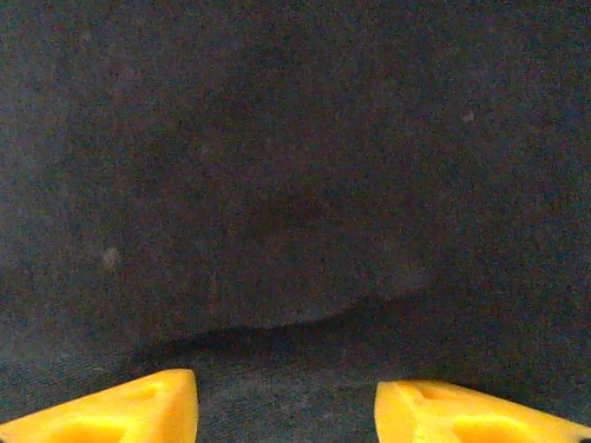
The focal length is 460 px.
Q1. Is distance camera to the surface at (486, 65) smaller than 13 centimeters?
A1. yep

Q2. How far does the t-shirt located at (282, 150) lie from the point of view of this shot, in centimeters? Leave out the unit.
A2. 8.2

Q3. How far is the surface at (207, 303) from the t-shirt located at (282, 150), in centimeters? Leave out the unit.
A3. 3.4

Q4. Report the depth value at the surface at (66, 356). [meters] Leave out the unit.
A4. 0.096

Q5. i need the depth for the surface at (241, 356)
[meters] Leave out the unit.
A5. 0.093

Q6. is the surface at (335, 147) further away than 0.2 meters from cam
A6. nope

